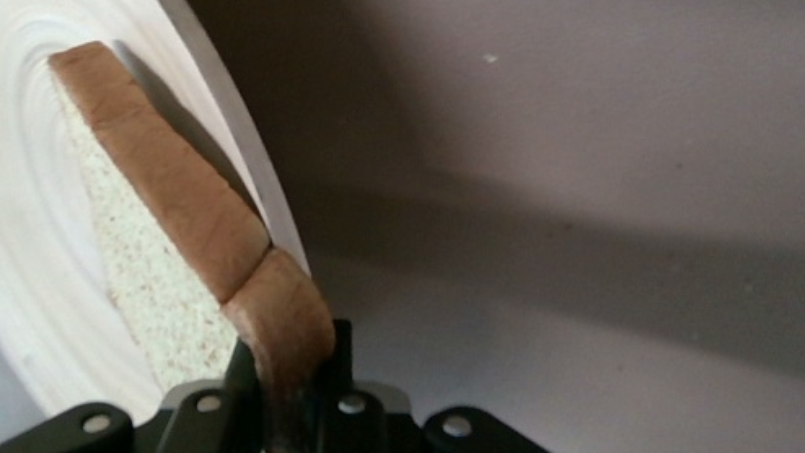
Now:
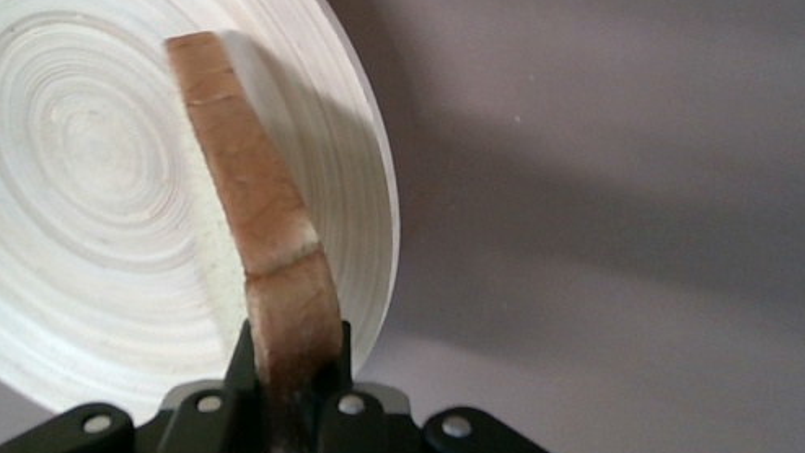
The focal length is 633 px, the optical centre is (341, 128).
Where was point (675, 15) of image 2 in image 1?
out of view
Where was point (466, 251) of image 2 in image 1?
[780, 357]
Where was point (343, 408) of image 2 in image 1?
on the gripper
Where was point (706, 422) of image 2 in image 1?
out of view
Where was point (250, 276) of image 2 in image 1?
moved
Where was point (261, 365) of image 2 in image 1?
on the gripper
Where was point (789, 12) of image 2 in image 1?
out of view
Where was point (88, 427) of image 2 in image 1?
on the gripper
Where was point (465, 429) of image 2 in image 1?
on the gripper
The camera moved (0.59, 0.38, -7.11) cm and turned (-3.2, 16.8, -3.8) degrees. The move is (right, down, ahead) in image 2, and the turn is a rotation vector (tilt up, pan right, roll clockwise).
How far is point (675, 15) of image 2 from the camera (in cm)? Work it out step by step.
Match in image 1: out of view, so can't triangulate
Depth by eye ~ 20.0 cm
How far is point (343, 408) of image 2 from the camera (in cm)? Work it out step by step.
Match in image 1: it moves with the camera, so can't triangulate
Depth by eye ~ 11.6 cm
